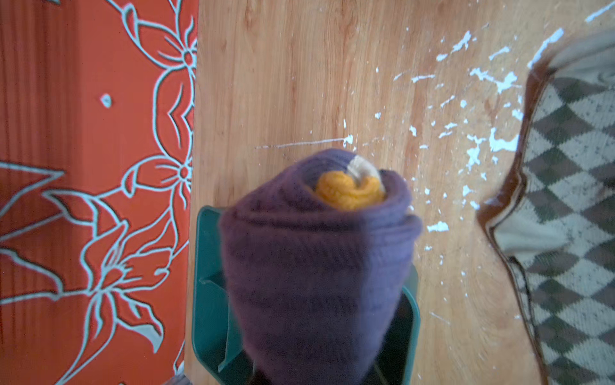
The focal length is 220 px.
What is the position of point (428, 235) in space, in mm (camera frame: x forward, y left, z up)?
(237, -128, -52)

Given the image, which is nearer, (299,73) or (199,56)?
(299,73)

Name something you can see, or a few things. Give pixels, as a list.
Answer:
- purple sock [316,253]

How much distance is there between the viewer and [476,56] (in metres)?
0.208

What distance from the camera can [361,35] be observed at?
26.6 cm

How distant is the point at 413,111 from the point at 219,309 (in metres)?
0.386

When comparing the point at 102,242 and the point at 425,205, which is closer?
the point at 425,205

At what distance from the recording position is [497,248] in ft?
0.672

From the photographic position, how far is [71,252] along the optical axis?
363 millimetres

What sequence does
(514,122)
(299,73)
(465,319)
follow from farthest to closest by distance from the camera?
(299,73)
(465,319)
(514,122)

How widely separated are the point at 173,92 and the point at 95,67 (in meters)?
0.120

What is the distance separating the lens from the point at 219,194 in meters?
0.429

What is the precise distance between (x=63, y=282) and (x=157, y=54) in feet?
1.355

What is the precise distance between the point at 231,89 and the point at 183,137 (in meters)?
0.176

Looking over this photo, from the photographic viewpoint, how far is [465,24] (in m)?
0.212

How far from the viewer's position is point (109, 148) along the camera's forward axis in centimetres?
38.4

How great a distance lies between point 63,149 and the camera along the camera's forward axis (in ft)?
1.110

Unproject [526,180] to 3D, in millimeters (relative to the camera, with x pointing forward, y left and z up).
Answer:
(182, -181, 4)
